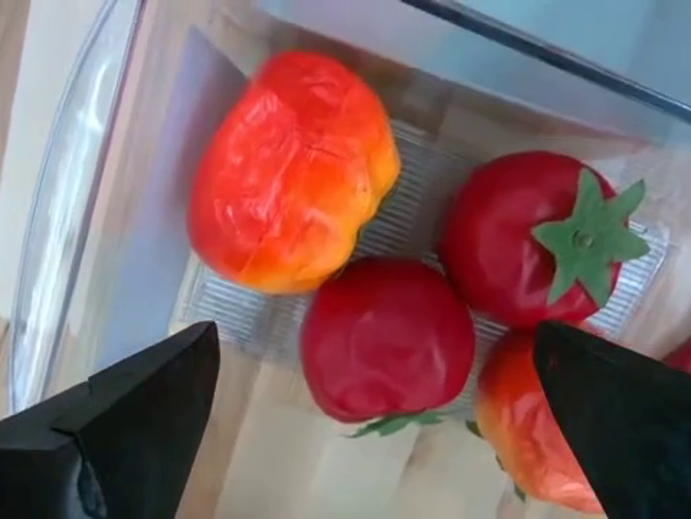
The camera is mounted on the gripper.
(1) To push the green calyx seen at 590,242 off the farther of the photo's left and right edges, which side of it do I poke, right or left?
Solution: right
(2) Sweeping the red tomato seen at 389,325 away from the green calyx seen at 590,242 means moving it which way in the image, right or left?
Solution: left
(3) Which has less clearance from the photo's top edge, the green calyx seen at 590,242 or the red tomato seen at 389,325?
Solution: the green calyx
